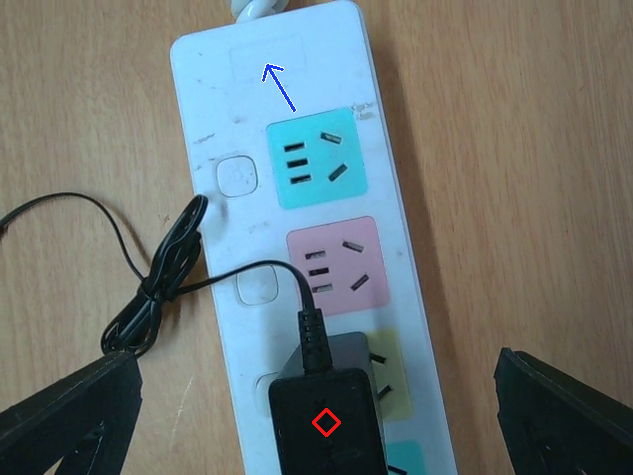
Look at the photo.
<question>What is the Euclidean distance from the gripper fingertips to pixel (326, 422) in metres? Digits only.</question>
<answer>0.013</answer>
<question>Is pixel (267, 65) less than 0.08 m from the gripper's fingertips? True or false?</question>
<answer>False.</answer>
